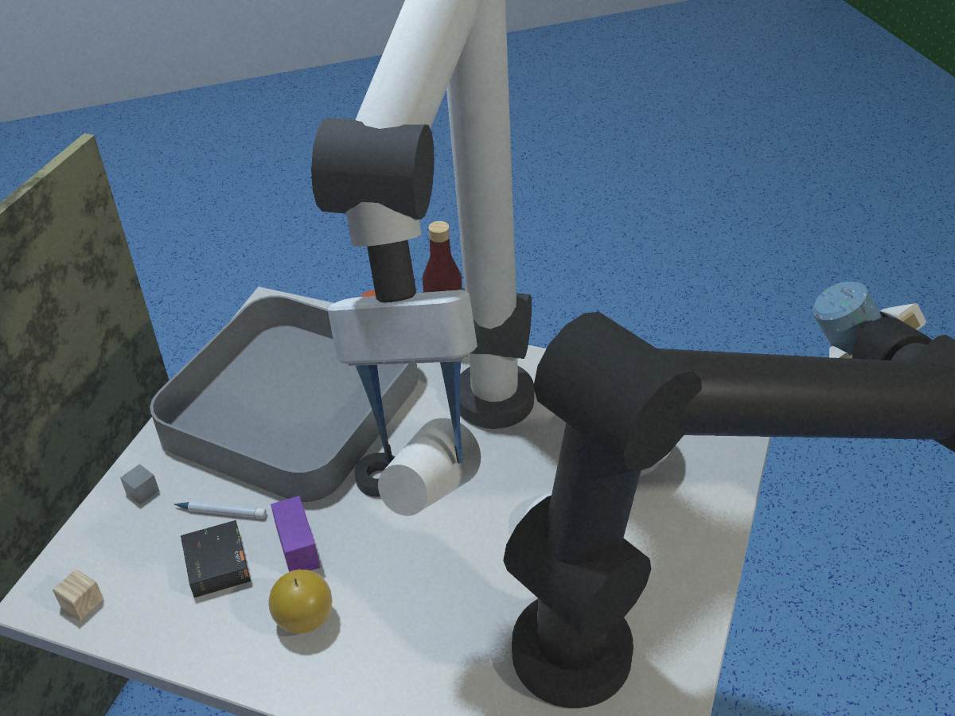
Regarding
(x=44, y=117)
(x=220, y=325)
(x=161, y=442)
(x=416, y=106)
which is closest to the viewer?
(x=416, y=106)

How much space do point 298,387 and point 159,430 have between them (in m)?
0.22

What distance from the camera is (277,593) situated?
4.220ft

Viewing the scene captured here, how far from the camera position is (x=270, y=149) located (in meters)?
3.79

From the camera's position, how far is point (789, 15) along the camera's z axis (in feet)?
14.70

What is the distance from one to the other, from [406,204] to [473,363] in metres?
0.56

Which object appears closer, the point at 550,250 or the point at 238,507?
the point at 238,507

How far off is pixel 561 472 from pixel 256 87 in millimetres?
3415

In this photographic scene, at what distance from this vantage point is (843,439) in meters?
2.67

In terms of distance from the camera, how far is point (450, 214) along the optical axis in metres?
3.46

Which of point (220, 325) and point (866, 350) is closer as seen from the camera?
point (866, 350)

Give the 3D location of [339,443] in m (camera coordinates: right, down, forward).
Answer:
(-0.201, 0.125, 1.553)

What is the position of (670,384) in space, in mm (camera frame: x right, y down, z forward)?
(175, 24, 964)

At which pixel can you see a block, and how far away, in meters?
[295,535], 1.370 meters

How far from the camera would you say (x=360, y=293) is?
3.16 meters

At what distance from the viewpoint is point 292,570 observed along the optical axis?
1375mm

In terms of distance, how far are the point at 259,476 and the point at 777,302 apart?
2.01m

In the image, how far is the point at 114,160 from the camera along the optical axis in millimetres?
3764
